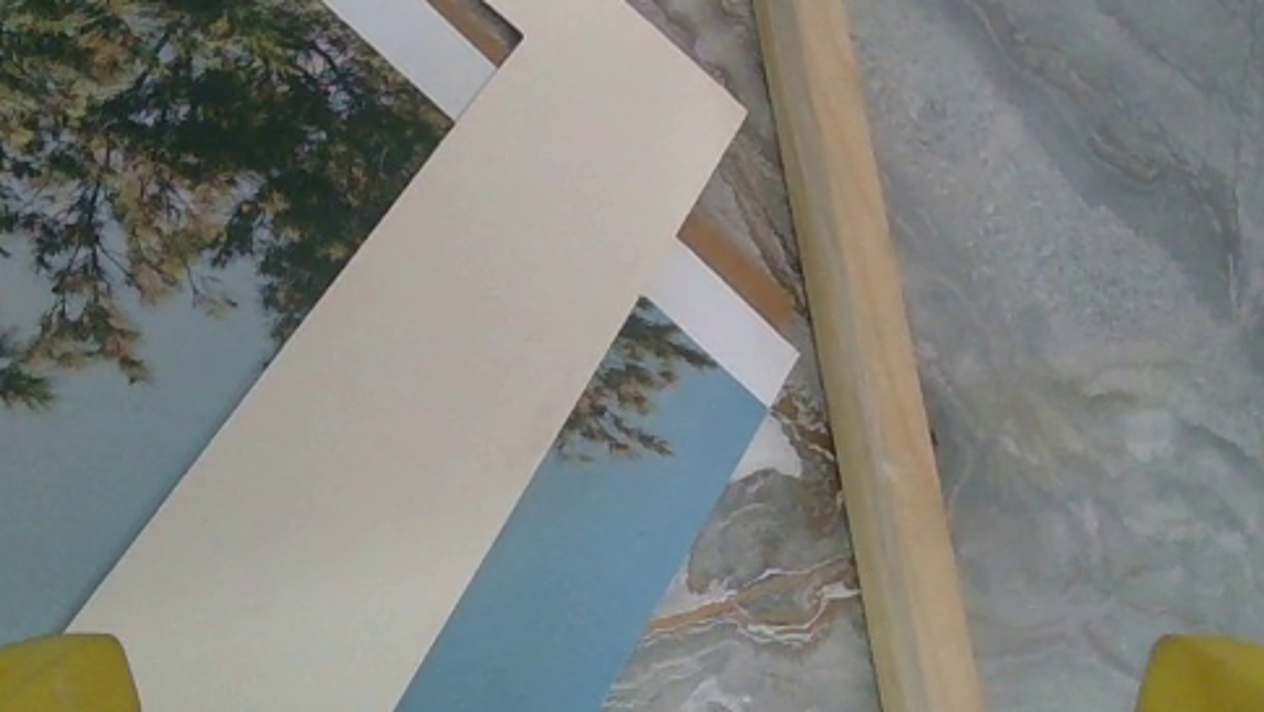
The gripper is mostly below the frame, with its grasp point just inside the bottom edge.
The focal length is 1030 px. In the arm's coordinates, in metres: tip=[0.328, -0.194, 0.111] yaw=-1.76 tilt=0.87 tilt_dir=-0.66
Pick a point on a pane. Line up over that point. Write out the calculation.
Pane: at (89, 152)
Going straight down, the gripper lands at: (372, 664)
Gap right in the image ≈ -0.054 m
Gap up in the image ≈ 0.081 m
Image right, in the arm's axes = (cos(yaw), sin(yaw)) = (cos(-1.76), sin(-1.76)) = (-0.188, -0.982)
Image up, in the arm's axes = (-sin(yaw), cos(yaw)) = (0.982, -0.188)
Move = gap right × image right + gap up × image up = -0.054 × (-0.188, -0.982) + 0.081 × (0.982, -0.188) = (0.090, 0.038) m
Goal = tip + move = (0.328, -0.194) + (0.090, 0.038) = (0.418, -0.156) m
Distance to move = √(0.090² + 0.038²) = 0.098 m
Already lined up (within 0.02 m)? 0.098 ≥ 0.02, so no
